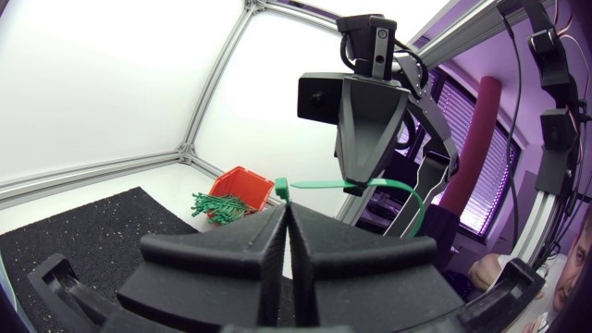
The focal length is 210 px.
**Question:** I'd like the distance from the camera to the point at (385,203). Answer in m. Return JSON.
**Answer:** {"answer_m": 1.774}

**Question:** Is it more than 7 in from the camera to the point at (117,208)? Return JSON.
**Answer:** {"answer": true}

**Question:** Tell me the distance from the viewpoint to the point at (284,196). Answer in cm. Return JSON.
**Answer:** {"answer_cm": 10.1}

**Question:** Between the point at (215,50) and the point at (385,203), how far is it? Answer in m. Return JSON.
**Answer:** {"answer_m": 1.828}

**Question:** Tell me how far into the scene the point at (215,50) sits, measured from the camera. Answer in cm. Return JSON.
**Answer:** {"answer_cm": 73.9}

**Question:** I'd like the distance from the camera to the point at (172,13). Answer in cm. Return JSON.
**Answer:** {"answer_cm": 43.3}

